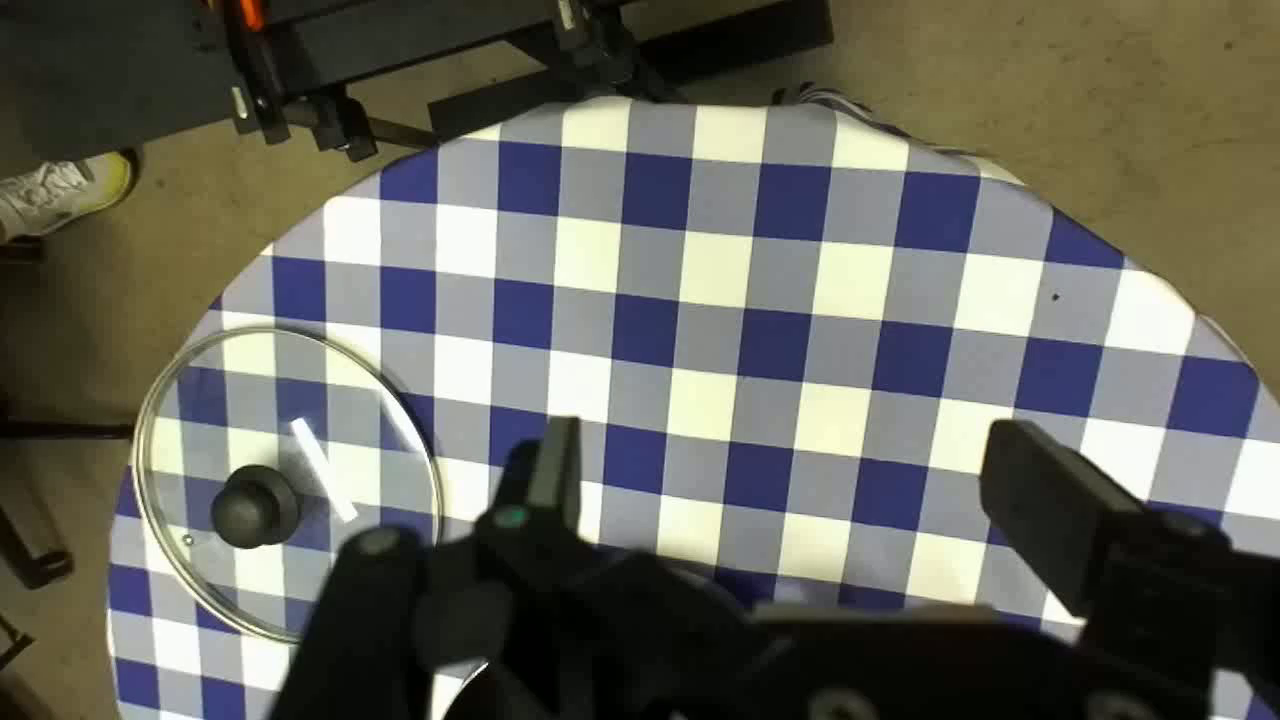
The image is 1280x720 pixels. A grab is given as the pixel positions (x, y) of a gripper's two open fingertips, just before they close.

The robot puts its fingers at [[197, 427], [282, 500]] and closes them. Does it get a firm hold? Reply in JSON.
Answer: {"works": false, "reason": "finger_hits_object"}

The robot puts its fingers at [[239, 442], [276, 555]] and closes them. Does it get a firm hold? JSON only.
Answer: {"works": true}

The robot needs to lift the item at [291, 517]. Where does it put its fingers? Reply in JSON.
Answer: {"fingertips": [[238, 451], [300, 548]]}

